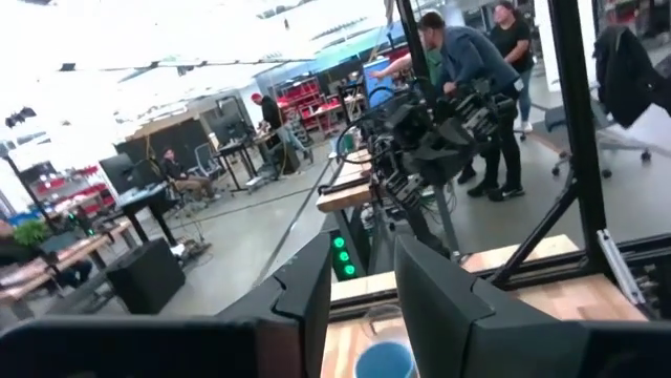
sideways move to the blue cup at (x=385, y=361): 0.05 metres to the right
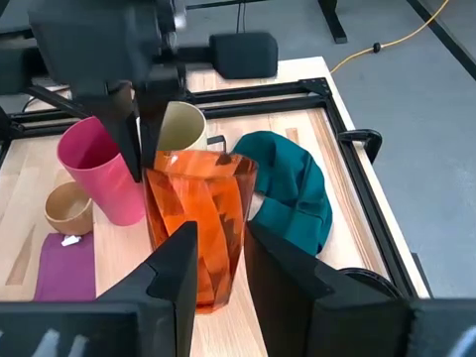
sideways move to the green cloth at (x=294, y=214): 0.15 metres to the right
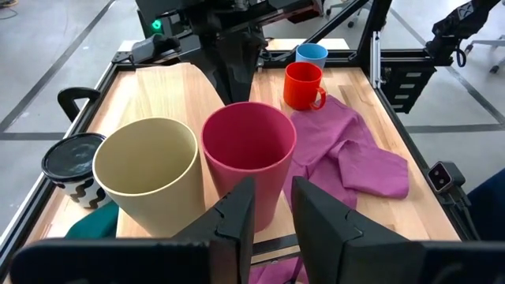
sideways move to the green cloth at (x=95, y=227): 0.24 metres to the left
